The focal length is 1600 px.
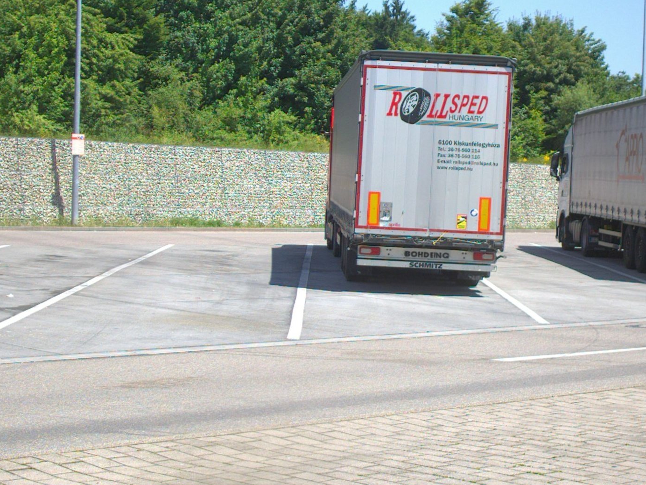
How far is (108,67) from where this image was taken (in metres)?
53.0

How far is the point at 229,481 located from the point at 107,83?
44.8 metres

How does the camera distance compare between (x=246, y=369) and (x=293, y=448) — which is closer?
(x=293, y=448)

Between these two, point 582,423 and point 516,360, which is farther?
point 516,360

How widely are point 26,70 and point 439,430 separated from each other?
42.1m

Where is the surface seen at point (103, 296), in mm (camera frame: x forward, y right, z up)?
(23919, -3275, -799)

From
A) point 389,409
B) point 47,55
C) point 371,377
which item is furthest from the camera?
point 47,55

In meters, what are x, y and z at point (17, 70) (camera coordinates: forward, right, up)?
(52.11, -9.94, 5.55)

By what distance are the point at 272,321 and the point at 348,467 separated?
1244cm

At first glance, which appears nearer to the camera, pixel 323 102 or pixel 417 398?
pixel 417 398

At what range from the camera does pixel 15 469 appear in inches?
323

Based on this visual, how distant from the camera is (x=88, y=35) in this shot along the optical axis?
169 ft

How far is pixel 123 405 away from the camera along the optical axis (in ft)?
39.9

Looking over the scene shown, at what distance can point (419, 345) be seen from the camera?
61.0ft

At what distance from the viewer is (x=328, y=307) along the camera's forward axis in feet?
77.2

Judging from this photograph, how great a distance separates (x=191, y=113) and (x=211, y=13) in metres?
4.38

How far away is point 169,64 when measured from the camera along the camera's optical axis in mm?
55137

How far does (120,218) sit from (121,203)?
1.67ft

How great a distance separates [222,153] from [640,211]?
18888mm

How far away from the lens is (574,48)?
71.4 metres

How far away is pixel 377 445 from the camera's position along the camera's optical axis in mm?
9466

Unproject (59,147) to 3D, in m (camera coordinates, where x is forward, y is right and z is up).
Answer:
(48.30, -7.95, 2.85)

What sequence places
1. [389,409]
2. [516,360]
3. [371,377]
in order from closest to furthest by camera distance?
[389,409] → [371,377] → [516,360]
